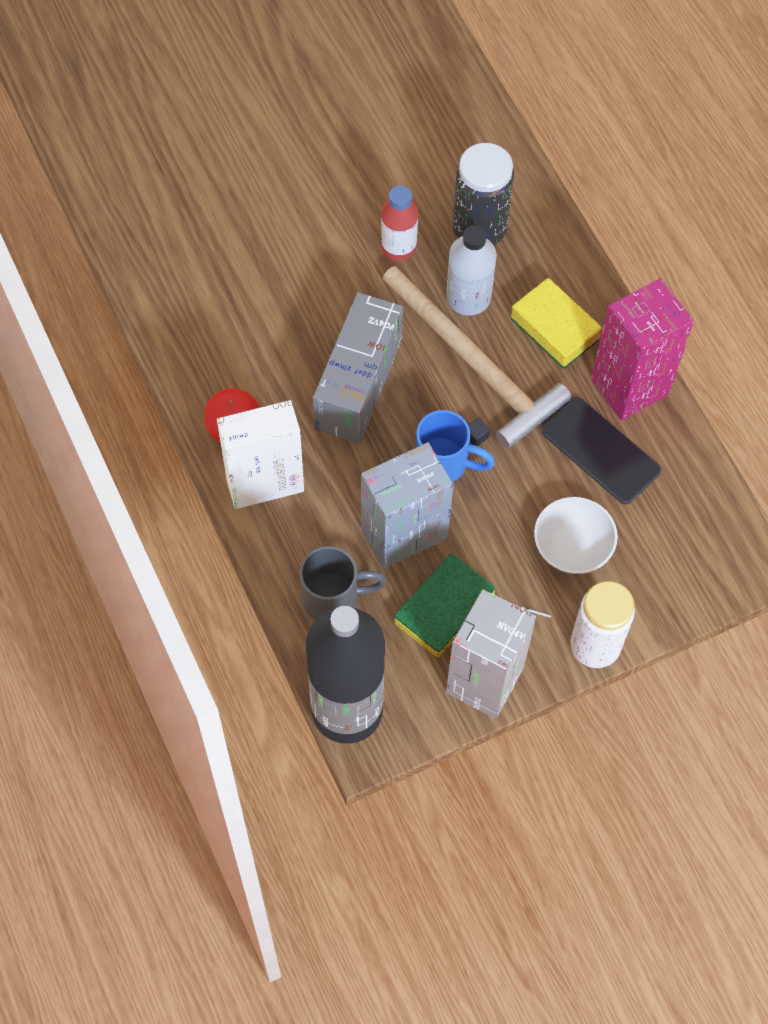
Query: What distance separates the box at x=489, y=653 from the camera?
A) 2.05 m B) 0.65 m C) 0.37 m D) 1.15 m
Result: A)
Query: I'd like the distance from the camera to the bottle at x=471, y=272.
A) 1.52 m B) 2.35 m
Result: B)
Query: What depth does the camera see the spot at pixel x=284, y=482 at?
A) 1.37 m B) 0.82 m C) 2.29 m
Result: C)
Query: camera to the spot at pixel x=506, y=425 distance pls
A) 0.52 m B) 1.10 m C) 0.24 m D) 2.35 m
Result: D)
